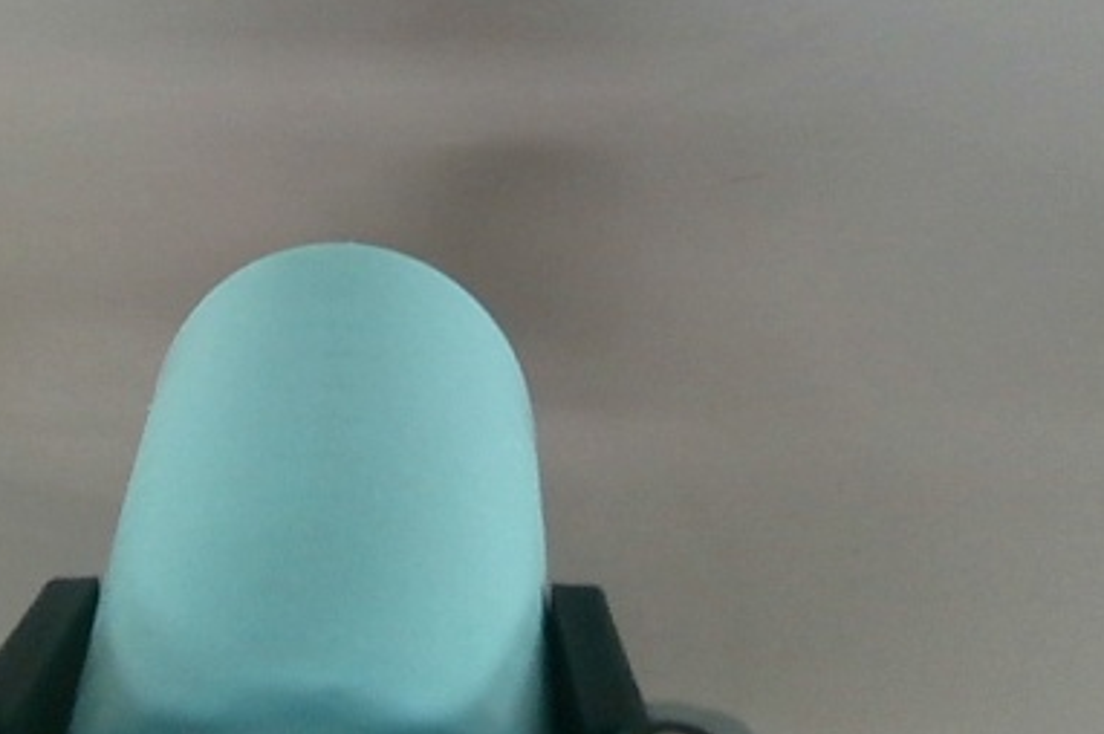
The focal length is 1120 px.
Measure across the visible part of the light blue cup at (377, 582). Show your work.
Physical span ≈ 5.6 cm
Endpoints: (105, 582), (544, 582)
Apparent span = 544 - 105 = 439 px
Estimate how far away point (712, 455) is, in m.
0.380
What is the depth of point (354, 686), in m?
0.113
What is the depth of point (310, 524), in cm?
13.1
